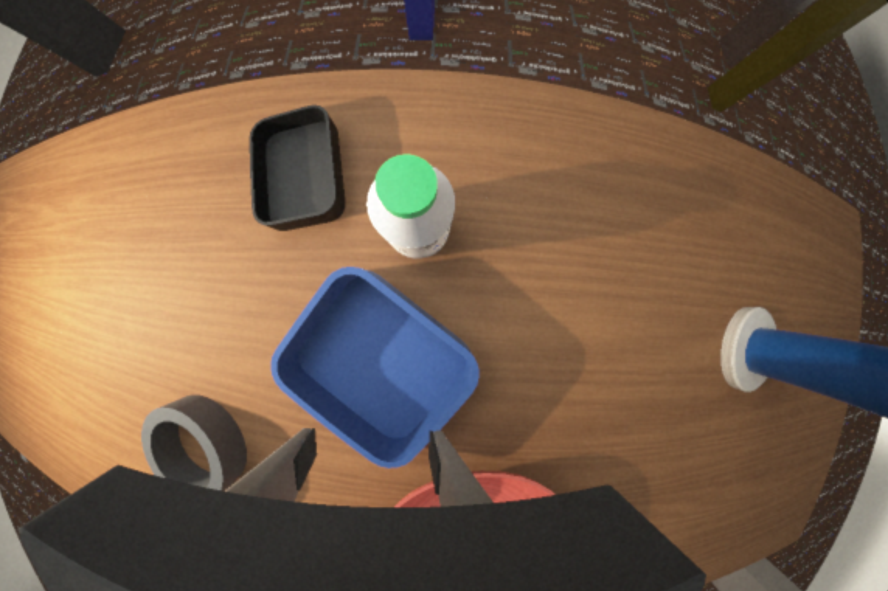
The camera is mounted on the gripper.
up or down in the picture so the gripper points at the tray seen at (295, 169) up
Along the approach direction, how far must the gripper still advance to reach the tray seen at (295, 169)? Roughly is fine. 16 cm
What's the distance from my viewpoint to the bottle seen at (409, 199)? Roughly is fine. 16 cm
I need the approach-axis distance from the fingertips to the roll of tape seen at (210, 433). Roughly is fine. 13 cm
